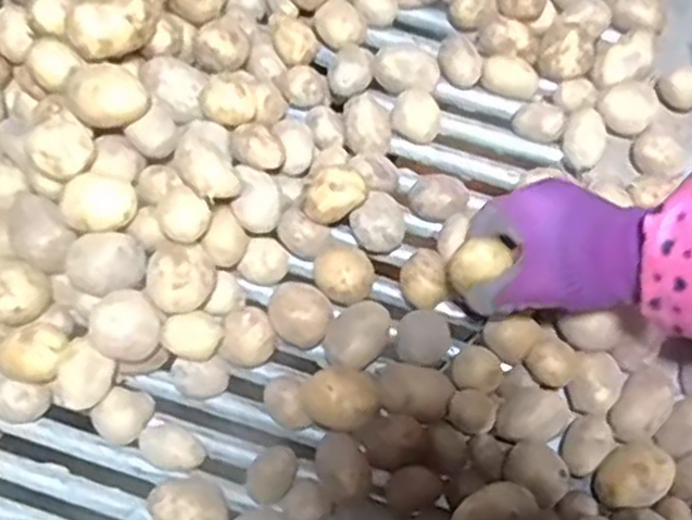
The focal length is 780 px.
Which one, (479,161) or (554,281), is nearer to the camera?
(554,281)

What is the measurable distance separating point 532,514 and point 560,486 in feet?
0.09

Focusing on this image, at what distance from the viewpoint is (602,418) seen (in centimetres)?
53.4

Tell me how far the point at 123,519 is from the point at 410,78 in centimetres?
40.8

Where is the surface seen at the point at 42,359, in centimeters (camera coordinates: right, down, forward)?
(-20.9, 7.0, 56.1)

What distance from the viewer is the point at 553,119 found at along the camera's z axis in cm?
64.0

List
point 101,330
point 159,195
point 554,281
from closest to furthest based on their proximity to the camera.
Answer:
1. point 554,281
2. point 101,330
3. point 159,195

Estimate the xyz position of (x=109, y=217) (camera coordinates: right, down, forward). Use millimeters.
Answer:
(-165, -29, 574)

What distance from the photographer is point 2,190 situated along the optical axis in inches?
25.15

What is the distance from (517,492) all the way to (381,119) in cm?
31.5

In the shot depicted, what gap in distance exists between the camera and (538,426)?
547 mm

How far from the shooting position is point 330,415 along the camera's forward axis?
54.9 cm

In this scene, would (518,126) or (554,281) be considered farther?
(518,126)

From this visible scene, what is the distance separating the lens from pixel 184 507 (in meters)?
0.54

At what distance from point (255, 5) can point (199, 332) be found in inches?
12.04

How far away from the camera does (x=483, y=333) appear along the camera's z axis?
1.944 feet

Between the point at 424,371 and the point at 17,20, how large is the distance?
15.67 inches

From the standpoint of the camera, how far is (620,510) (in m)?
0.51

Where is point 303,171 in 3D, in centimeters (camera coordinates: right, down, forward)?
(-3.2, -6.9, 63.3)

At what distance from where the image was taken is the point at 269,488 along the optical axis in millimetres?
554

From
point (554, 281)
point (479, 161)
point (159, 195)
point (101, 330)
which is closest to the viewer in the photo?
point (554, 281)

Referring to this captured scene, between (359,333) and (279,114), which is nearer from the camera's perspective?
(359,333)

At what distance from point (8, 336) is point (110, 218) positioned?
4.34 inches
